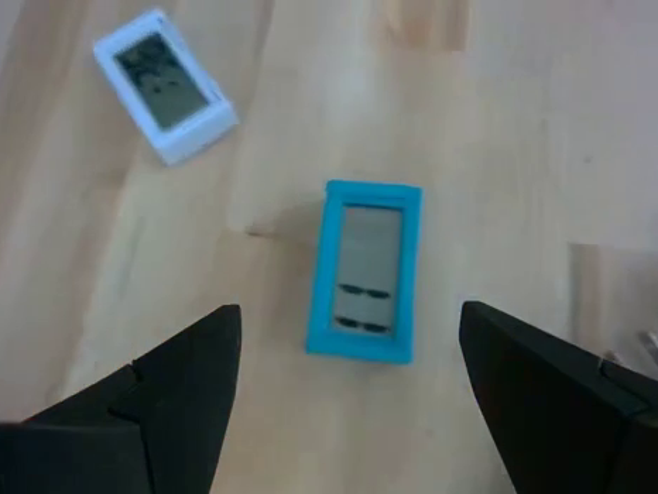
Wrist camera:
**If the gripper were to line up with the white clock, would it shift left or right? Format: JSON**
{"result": "left"}

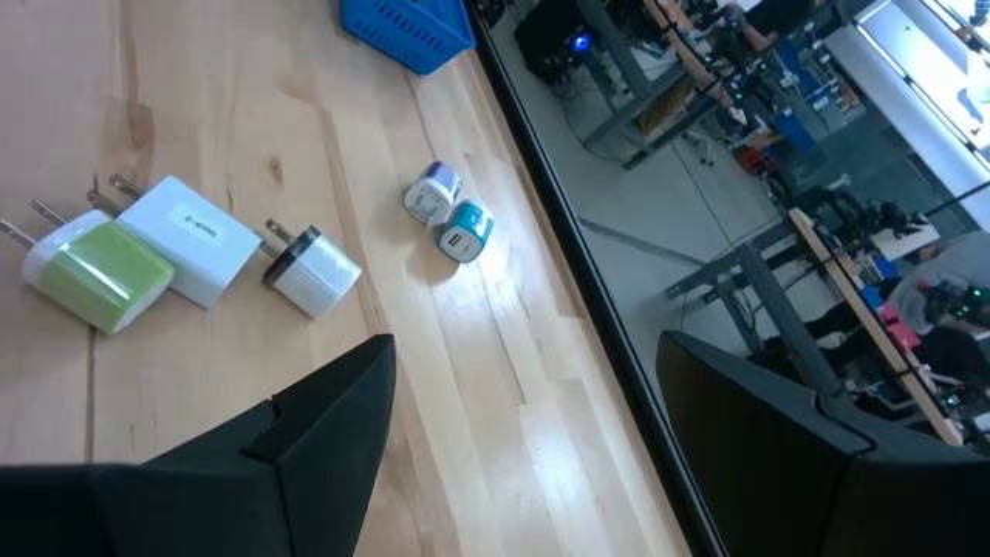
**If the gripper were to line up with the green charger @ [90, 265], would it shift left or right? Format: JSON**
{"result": "left"}

